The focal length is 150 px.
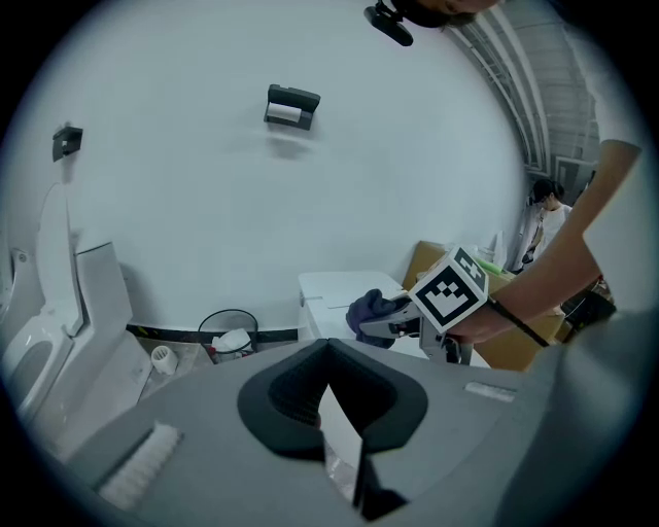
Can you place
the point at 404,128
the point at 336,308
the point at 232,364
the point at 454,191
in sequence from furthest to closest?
the point at 454,191 → the point at 404,128 → the point at 336,308 → the point at 232,364

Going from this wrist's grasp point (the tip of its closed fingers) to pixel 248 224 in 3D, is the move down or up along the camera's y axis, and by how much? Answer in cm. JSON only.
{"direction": "up", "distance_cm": 19.6}

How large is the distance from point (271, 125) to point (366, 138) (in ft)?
1.22

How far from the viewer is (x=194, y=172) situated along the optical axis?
1.285ft

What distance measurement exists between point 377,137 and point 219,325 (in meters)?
1.11

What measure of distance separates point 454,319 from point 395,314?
0.09m

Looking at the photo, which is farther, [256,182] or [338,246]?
[338,246]

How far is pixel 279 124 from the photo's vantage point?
0.42 meters

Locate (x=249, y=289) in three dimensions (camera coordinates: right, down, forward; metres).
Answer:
(-0.349, 0.120, 0.641)

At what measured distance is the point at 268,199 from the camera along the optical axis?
52.4cm

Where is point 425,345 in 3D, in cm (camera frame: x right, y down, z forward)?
(12.2, 10.4, 16.3)

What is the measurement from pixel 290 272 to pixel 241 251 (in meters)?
0.22

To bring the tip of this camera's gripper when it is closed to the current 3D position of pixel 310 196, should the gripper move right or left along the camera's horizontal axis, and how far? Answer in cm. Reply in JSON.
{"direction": "left", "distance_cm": 7.7}

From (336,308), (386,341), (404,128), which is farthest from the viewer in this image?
(404,128)

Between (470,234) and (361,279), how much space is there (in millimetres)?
1223

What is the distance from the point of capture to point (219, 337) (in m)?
0.63

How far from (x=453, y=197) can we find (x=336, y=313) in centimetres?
107.1

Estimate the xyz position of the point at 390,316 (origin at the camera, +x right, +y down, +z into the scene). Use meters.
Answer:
(0.093, 0.080, 0.216)

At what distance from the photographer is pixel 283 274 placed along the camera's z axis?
664mm

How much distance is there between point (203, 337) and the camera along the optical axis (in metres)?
0.61

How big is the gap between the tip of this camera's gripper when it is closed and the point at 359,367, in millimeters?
39

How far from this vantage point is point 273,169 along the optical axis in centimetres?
48.7

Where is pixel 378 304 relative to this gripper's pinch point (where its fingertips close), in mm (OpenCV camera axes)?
(74, 14, 133)

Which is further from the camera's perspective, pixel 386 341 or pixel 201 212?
pixel 201 212

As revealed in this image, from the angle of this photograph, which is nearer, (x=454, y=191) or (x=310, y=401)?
(x=310, y=401)

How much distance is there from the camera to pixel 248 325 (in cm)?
66.3

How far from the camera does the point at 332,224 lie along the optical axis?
0.64m
